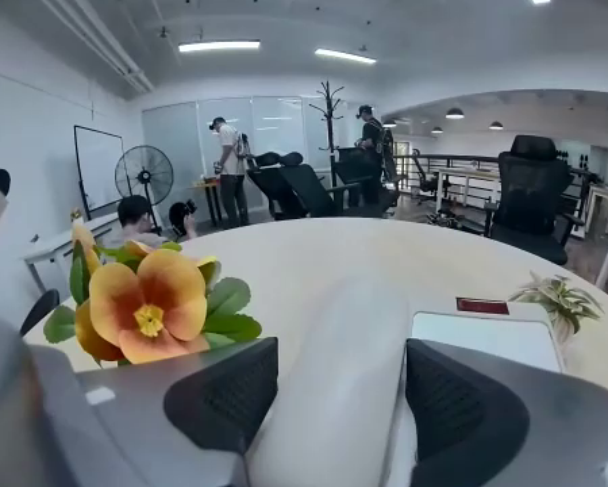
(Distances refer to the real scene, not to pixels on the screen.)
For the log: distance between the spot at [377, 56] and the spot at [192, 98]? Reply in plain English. Somewhere around 429 cm.
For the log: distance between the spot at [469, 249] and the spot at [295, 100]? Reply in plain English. Somewhere around 483 cm.
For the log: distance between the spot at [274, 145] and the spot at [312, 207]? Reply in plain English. Somewhere around 319 cm.
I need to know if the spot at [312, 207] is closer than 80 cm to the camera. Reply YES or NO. NO
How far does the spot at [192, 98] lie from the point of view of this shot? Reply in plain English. I'd say 336 cm.
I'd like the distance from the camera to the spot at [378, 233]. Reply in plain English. The depth is 44 cm.
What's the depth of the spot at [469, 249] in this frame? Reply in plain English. The depth is 32 cm.
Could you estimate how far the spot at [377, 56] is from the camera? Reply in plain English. The depth is 370 cm.
